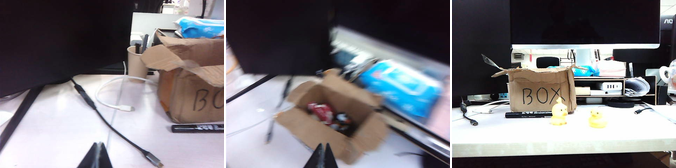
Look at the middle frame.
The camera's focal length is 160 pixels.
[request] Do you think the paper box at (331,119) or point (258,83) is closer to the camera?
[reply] paper box at (331,119)
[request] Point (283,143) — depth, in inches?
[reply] 19.2
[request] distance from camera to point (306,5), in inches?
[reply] 17.3
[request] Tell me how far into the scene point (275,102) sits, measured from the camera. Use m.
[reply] 0.608
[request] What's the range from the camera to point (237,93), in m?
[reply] 0.635
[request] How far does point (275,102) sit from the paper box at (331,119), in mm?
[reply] 257
